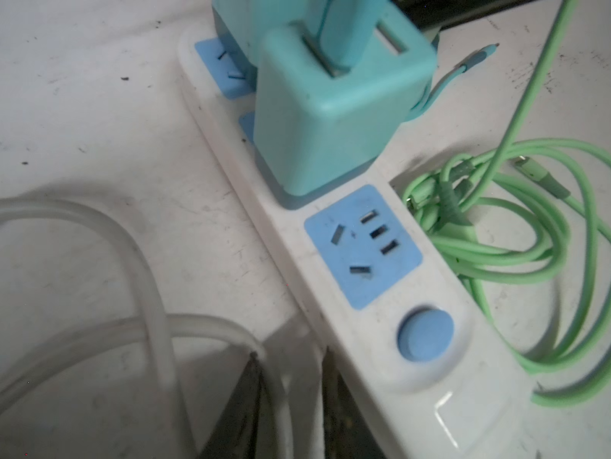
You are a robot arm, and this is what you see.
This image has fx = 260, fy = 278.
The estimated width of the round blue button is 0.018 m.
A string stretched from the turquoise cube chargers located at (333,119) to the round blue button located at (425,334) would measure 0.068 m.
